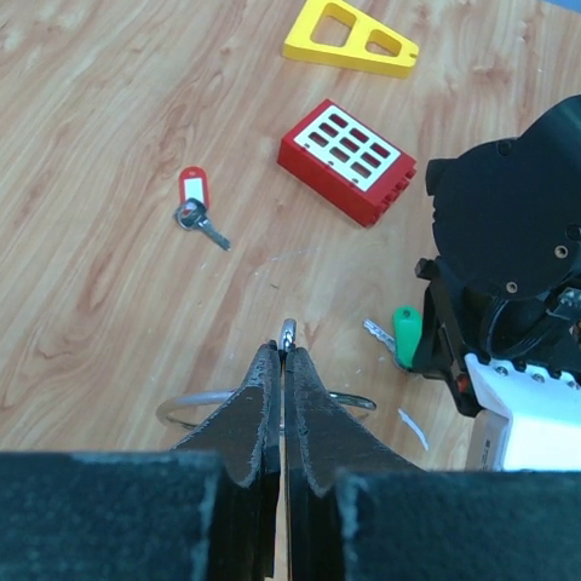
<question>If a robot used the red block at (338, 156)'s position as its estimate of where the key at (191, 212) is, which way would that estimate be off in the image, right or left?</question>
<answer>Right.</answer>
<question>Does moving the key at (191, 212) a short way to the left in the image take it farther from the red block at (338, 156)?</question>
<answer>Yes.</answer>
